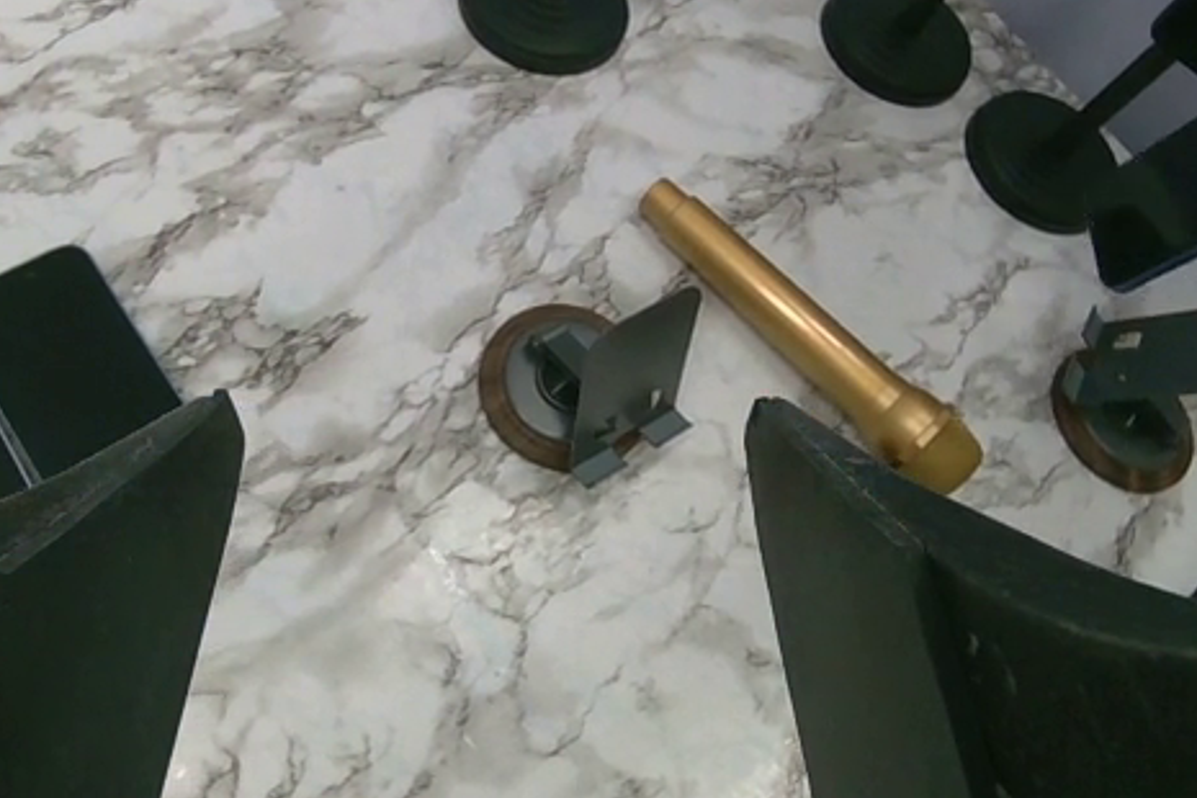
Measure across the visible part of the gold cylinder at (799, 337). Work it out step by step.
Real span ~ 22.9 cm
Edge pixels: (641, 207), (967, 475)
Apparent span = sqrt((967 - 641)**2 + (475 - 207)**2) = 422 px
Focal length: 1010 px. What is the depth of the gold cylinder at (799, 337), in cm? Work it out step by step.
Distance = focal length * real span / apparent span = 1010 * 22.9 / 422 = 54.8 cm
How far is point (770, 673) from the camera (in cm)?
49.6
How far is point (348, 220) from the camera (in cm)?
55.7
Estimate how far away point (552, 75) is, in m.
0.638
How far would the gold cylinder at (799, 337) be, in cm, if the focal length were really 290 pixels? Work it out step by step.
Distance = focal length * real span / apparent span = 290 * 22.9 / 422 = 15.7 cm
